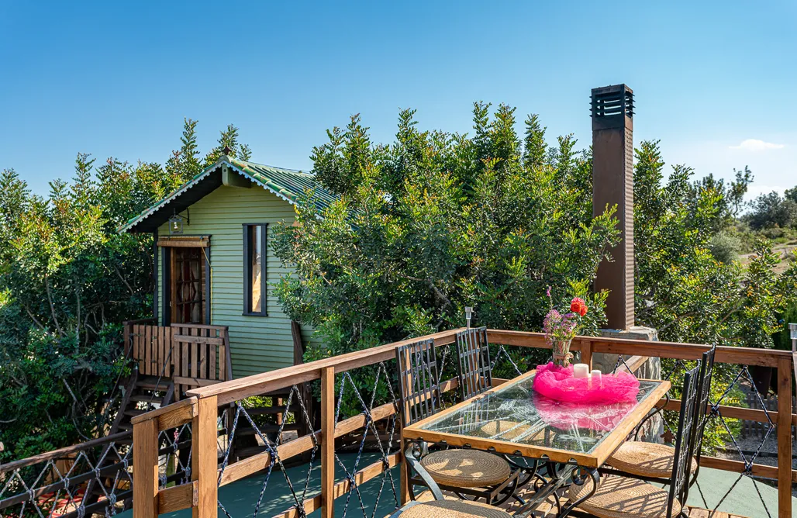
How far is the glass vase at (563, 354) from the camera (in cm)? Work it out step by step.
Edge pixels: (564, 340), (564, 366)
Actual span: about 16.6 cm
Span in the image = 366 - 340 = 26 px
Focal length: about 560 px
Distance = focal length * actual span / span in the image = 560 * 16.6 / 26 = 357.5 cm
